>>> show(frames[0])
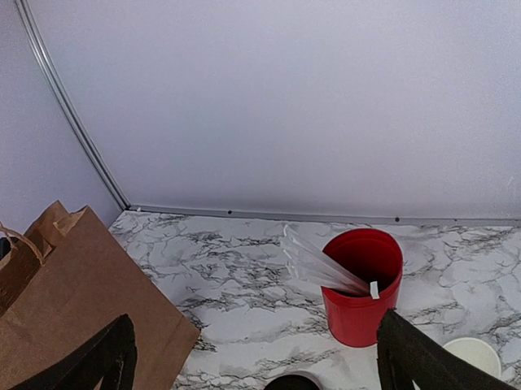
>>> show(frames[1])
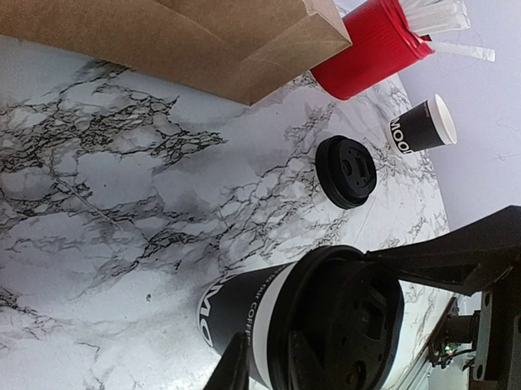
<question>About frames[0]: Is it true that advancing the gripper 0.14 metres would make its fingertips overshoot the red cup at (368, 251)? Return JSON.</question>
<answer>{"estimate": false}</answer>
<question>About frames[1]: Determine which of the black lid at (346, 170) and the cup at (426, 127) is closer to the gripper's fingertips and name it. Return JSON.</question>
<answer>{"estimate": "black lid"}</answer>
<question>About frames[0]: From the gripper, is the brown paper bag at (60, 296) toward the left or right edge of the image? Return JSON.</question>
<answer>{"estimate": "left"}</answer>
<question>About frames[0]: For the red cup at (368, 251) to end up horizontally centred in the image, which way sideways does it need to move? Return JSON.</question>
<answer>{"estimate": "left"}</answer>
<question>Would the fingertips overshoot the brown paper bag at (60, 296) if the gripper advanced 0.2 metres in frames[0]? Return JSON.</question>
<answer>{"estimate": true}</answer>
